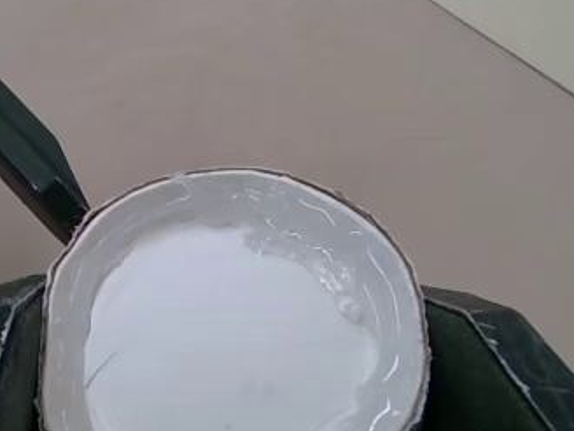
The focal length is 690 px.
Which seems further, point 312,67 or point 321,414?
point 312,67

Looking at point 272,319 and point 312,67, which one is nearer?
point 272,319

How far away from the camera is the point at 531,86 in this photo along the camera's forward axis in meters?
0.361

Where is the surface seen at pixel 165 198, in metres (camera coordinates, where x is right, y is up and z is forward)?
(-0.018, 0.002, 0.100)

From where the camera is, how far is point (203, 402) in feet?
0.266

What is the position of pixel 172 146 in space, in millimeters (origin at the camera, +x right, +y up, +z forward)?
(-54, 33, 329)

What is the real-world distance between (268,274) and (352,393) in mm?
21

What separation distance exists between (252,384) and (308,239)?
0.077ft

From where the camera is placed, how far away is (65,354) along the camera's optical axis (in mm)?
83

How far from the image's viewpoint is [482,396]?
0.078m

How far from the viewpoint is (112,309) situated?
0.089 m

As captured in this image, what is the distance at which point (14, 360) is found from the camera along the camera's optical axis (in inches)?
2.91

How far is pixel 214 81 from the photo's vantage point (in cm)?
35.9

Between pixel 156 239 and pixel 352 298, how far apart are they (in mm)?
28

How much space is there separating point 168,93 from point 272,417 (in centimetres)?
29.1

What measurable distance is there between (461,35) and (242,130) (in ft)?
0.424

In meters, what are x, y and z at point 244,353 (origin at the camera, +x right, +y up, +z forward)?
(-0.005, -0.017, 0.086)

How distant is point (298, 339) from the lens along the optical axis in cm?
8.8

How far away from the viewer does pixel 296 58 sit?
1.219 ft

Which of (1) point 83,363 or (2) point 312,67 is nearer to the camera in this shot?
(1) point 83,363

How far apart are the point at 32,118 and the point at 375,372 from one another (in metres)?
0.126
